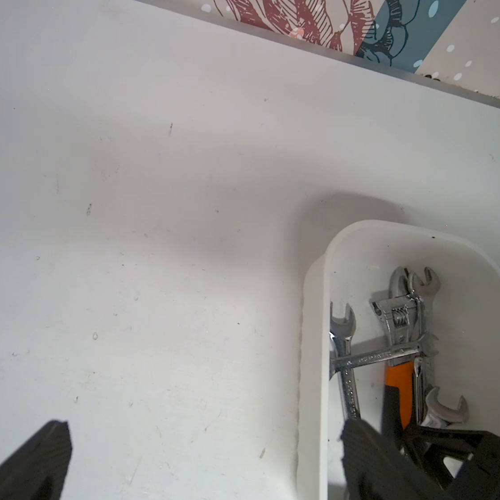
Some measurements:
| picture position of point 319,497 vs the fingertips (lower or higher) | Lower |
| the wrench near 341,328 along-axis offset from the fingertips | 17.0 centimeters |
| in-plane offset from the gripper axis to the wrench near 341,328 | Right: 13.0 centimeters / down: 9.6 centimeters |
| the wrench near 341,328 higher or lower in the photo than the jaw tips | Higher |
